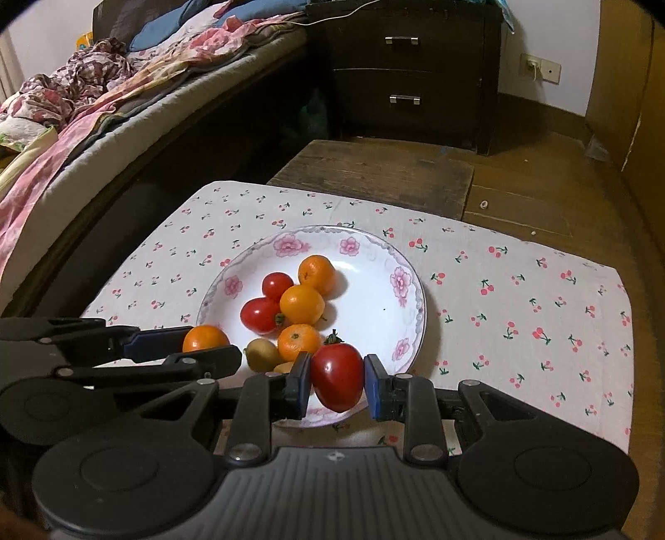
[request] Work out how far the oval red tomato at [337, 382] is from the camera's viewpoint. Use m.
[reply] It's roughly 0.134 metres from the lens.
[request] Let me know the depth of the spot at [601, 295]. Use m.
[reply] 0.228 metres from the camera.
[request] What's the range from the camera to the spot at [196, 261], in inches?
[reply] 13.4 inches from the camera.
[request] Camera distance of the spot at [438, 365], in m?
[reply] About 0.231 metres from the camera.
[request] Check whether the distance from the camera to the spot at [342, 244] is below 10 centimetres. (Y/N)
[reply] N
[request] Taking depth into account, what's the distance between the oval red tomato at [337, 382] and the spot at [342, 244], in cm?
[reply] Close to 17.9 centimetres.
